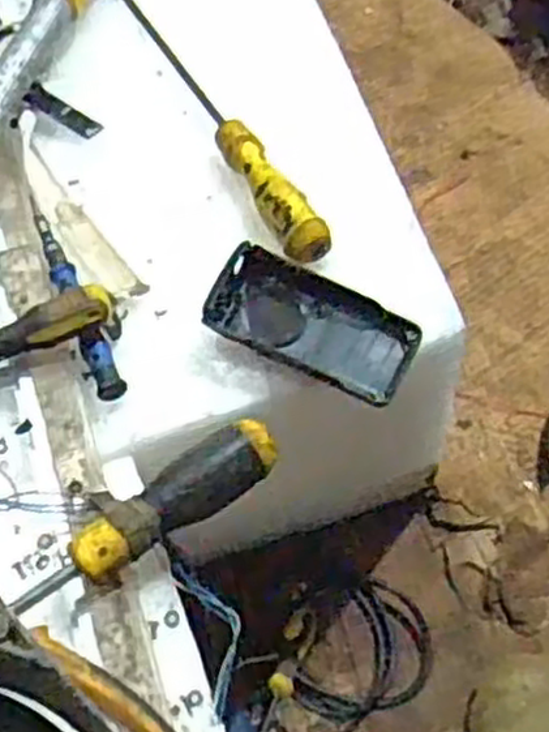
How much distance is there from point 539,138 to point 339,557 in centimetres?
53.5

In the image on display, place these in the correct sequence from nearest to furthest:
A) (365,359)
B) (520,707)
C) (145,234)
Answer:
1. (365,359)
2. (145,234)
3. (520,707)

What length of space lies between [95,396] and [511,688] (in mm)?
390

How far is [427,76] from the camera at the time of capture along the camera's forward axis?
1.088 meters

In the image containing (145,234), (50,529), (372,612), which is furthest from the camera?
(372,612)

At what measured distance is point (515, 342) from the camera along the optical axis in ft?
2.914

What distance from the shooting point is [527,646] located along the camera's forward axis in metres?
0.766

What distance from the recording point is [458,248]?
0.951 metres

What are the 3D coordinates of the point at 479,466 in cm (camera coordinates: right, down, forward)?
(17.8, 8.7, 81.8)

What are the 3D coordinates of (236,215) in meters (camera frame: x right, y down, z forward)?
(-0.024, -0.093, 0.587)

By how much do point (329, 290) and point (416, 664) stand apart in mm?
353

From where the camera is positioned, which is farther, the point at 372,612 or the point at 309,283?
the point at 372,612

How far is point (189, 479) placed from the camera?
47.3 cm

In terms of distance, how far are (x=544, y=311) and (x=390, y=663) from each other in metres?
0.371

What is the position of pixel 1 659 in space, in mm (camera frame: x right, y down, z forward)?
(-66, 71, 226)

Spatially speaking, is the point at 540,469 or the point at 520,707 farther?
the point at 540,469

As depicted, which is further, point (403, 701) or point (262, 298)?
point (403, 701)

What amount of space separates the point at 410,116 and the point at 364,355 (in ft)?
1.920

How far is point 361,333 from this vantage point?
1.786ft

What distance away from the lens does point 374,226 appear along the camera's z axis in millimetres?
592

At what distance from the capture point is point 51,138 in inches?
24.59

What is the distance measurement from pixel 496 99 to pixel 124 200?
2.007ft

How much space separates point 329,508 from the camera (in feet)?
2.551
